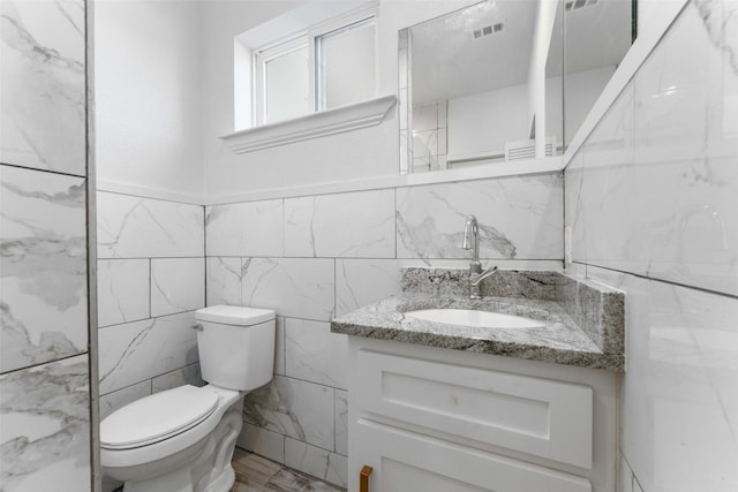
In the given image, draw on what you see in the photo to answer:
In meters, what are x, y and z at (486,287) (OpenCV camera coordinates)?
(0.43, 0.15, 1.17)

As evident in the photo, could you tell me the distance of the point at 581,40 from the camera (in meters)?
0.81

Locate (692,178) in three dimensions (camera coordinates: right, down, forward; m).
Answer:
(0.34, -0.07, 0.34)

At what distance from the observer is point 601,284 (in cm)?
65

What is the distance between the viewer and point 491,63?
49.7 inches

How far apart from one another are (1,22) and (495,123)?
50.7 inches

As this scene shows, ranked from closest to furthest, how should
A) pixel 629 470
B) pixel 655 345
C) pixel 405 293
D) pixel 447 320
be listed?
pixel 655 345 < pixel 629 470 < pixel 447 320 < pixel 405 293

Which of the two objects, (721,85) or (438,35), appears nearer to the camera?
(721,85)

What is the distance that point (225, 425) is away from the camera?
149 centimetres

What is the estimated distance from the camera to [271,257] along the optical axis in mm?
1633

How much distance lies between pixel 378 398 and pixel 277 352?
97 cm

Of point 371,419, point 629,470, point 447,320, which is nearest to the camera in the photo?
point 629,470

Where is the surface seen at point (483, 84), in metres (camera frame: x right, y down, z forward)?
(0.45, -0.63, 1.26)

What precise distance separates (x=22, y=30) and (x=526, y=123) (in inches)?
52.3

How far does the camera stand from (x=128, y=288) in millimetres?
1474

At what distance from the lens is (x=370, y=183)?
1.40 metres

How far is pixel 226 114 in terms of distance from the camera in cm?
181

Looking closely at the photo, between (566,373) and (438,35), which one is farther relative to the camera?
(438,35)

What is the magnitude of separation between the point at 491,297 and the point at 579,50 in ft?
2.52

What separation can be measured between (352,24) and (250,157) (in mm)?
850

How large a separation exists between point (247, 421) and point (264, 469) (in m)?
0.25

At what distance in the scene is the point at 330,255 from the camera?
1478mm

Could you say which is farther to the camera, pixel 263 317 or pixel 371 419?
pixel 263 317
